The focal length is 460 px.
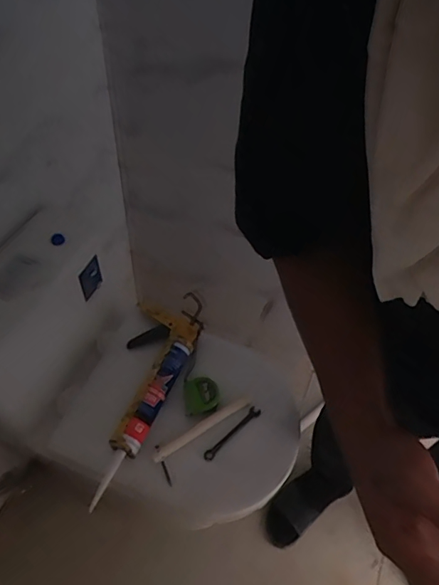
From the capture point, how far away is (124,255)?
134.1 centimetres

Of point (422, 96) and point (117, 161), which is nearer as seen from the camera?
point (422, 96)

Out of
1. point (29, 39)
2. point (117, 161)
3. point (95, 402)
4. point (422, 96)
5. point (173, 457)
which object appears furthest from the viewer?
point (117, 161)

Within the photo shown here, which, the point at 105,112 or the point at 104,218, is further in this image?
the point at 104,218

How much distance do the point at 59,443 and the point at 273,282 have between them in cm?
62.7

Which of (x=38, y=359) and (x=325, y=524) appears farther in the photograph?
(x=325, y=524)

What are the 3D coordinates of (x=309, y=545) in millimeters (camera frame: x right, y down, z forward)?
(235, 658, 1197)

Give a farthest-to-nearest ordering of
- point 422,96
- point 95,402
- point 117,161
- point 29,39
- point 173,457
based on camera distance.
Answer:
point 117,161 > point 95,402 > point 173,457 > point 29,39 > point 422,96

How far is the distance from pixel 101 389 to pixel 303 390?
2.425ft

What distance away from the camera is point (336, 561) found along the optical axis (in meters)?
1.17

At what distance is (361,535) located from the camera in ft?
3.98

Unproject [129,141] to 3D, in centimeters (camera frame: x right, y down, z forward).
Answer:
(-19.7, -33.1, 102.5)

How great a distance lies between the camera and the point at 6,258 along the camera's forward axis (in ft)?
2.66

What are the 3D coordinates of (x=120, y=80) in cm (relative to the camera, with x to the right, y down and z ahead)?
(-19.0, -40.8, 89.6)

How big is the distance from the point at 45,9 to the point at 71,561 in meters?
1.21

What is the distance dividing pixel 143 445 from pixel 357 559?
724mm

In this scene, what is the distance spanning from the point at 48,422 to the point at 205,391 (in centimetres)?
36.7

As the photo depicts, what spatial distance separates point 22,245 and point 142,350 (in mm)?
320

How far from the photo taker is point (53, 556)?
1.16 metres

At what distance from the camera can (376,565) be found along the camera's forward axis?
1.16m

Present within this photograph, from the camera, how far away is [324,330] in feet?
1.47

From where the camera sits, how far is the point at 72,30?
809 mm

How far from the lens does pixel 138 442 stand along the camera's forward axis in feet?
2.68
